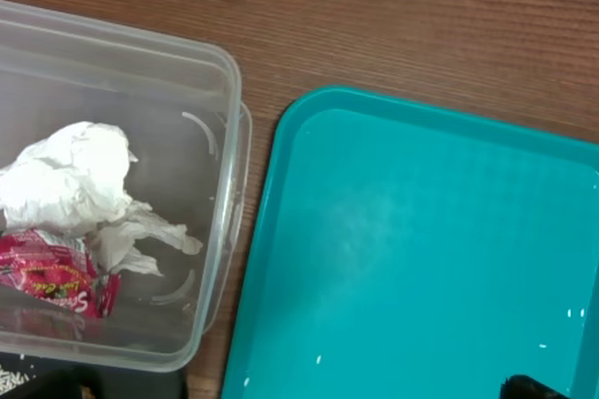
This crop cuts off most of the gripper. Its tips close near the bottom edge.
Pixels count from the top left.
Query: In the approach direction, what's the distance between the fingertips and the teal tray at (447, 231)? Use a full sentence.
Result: Looking down the gripper's axis, the fingertips are behind the teal tray at (447, 231) by 0.25 m.
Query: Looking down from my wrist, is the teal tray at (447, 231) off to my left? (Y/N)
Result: N.
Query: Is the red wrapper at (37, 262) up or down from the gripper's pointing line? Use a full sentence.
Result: To aim directly at the red wrapper at (37, 262), the end effector must shift, in its own frame, down.
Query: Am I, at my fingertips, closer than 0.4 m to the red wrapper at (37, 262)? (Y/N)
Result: Y.
